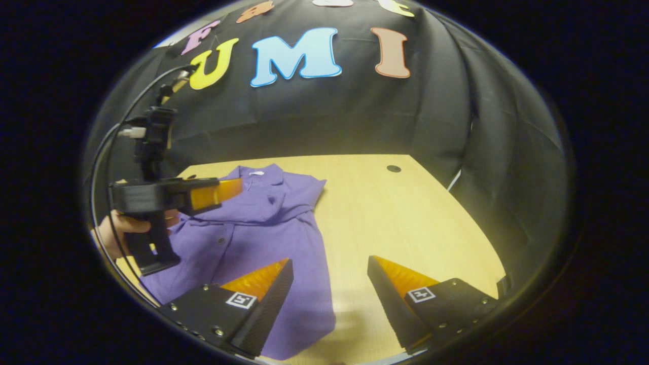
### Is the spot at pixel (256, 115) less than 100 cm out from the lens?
Yes

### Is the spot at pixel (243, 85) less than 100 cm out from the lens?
Yes

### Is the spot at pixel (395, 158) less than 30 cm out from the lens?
No

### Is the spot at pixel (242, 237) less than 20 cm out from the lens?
No

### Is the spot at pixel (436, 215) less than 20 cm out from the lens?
No

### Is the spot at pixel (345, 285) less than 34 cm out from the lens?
Yes

